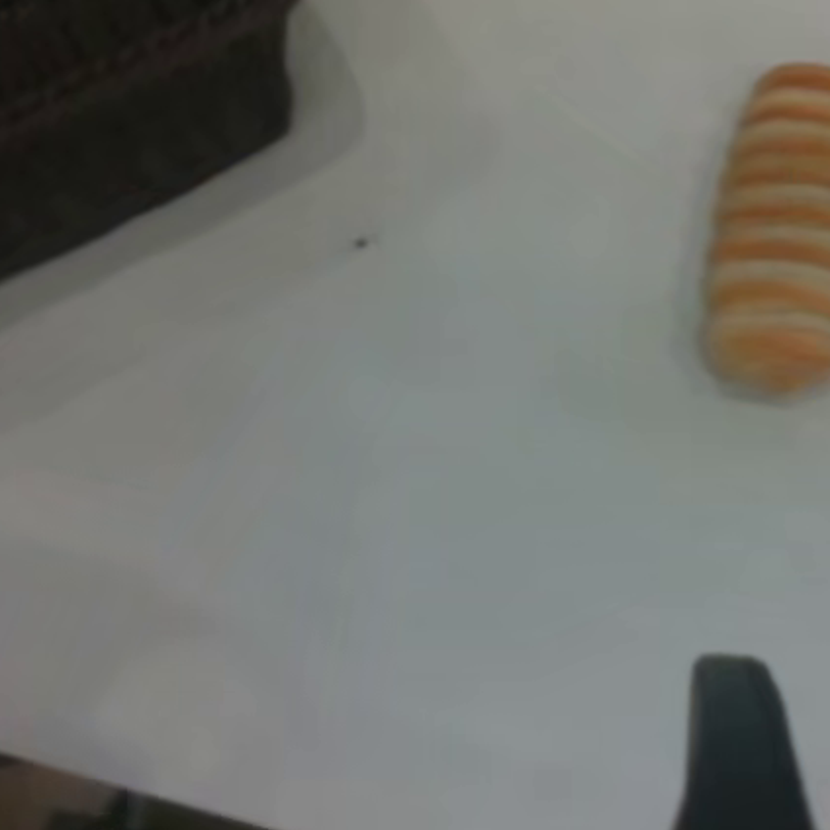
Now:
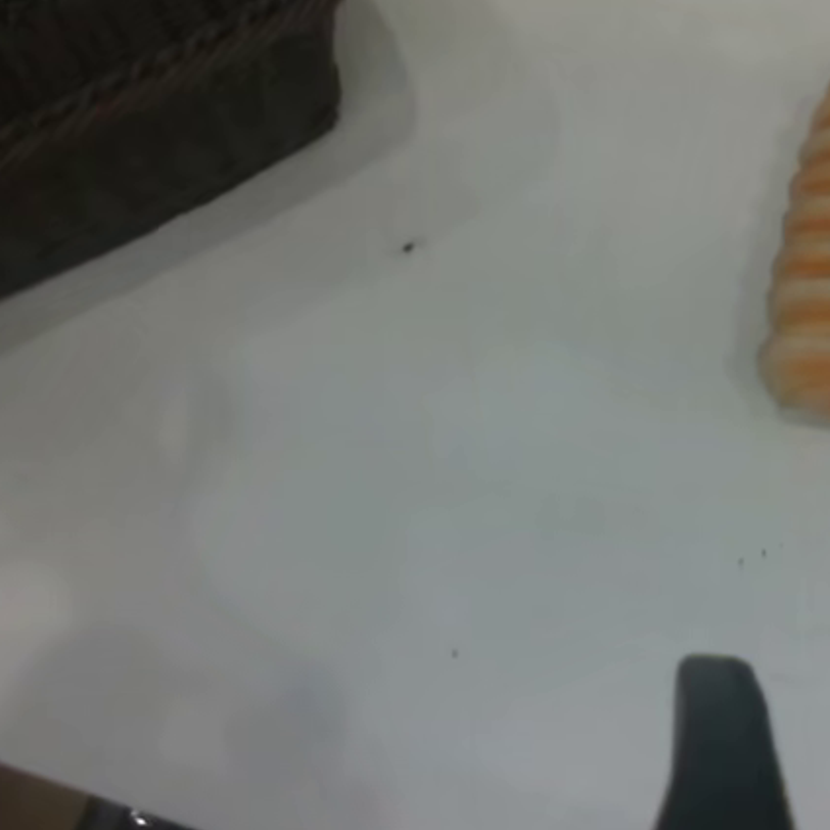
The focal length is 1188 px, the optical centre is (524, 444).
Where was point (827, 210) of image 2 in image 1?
[755, 198]
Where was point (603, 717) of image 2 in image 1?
[561, 676]
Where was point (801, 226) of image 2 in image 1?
[731, 214]
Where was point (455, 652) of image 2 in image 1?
[416, 621]
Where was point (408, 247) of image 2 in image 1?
[361, 243]
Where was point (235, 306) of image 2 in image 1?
[194, 302]
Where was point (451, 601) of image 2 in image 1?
[411, 574]
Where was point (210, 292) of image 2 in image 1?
[168, 289]
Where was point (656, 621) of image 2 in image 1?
[608, 585]
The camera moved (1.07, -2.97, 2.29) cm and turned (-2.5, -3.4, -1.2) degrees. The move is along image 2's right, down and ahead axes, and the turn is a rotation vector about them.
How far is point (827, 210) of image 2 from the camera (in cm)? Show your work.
Same point in image 1: (755, 198)
Lens distortion: small
Without the rotation = (755, 198) rotated by (2.5, 3.4, 1.2) degrees = (838, 145)
Parallax in y = 145 − 210 = -65 px
Pixels from centre = 145 − 444 = -299 px
Depth = (focal length × move down − pixels from centre × move ahead) ÷ parallax = (1188 × (-2.97) − (-299) × 2.29) ÷ (-65) = (-3528.36 − (-684.71)) ÷ (-65) = -2843.65 ÷ (-65) = 43.7 cm
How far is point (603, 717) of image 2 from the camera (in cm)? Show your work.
Same point in image 1: (561, 676)
Lens distortion: small
Without the rotation = (561, 676) rotated by (2.5, 3.4, 1.2) degrees = (627, 625)
Parallax in y = 625 − 717 = -92 px
Pixels from centre = 625 − 444 = 181 px
Depth = (focal length × move down − pixels from centre × move ahead) ÷ parallax = (1188 × (-2.97) − 181 × 2.29) ÷ (-92) = (-3528.36 − 414.49) ÷ (-92) = -3942.85 ÷ (-92) = 42.9 cm
